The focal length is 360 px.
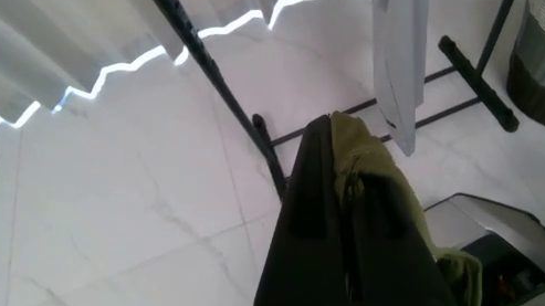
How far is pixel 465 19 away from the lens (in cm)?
125.1

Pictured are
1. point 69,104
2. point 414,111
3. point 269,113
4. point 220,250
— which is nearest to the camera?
point 414,111

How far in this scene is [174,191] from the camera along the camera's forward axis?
1235mm

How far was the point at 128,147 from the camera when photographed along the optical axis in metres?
1.36

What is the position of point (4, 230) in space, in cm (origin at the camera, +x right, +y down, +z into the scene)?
(-92.2, 26.6, 132.4)

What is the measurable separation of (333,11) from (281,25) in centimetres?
21.8

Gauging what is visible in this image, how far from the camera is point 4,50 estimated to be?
130.4cm

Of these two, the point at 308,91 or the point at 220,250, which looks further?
the point at 308,91

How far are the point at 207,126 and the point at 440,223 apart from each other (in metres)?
0.86

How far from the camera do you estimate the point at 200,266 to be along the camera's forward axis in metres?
1.10

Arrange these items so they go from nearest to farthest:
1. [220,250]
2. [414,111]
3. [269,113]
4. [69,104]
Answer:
[414,111]
[220,250]
[269,113]
[69,104]

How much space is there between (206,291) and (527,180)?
972 mm

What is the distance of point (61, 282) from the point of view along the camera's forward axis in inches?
46.77

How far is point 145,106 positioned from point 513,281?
1.29 metres

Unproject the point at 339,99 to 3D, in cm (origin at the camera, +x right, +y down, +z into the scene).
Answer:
(23.7, -18.5, 124.1)

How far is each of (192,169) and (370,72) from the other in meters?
0.71

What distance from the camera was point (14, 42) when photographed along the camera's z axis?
51.05 inches

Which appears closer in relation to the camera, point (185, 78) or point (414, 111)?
point (414, 111)

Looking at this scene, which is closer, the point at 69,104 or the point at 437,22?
the point at 437,22

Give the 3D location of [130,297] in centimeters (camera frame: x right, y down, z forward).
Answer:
(-41.5, 42.7, 111.2)

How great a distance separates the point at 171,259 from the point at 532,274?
3.085 ft

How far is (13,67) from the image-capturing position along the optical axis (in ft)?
4.48

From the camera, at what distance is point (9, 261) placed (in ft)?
4.15
